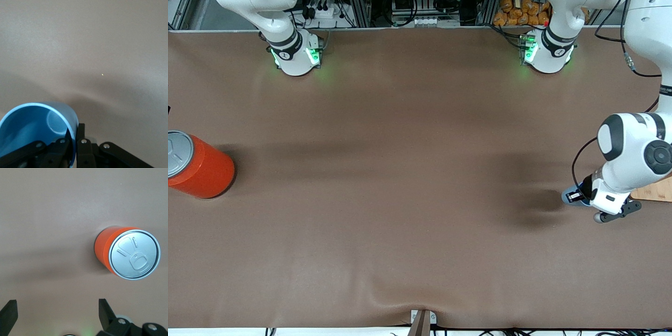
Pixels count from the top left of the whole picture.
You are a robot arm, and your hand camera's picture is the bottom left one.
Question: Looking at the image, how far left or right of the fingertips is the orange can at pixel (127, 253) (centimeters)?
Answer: About 20.4 centimeters right, I think.

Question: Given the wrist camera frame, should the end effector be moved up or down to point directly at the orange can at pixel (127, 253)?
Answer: Go up.

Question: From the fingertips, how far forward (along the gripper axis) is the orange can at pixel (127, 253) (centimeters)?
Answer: About 27.6 centimeters along the axis.

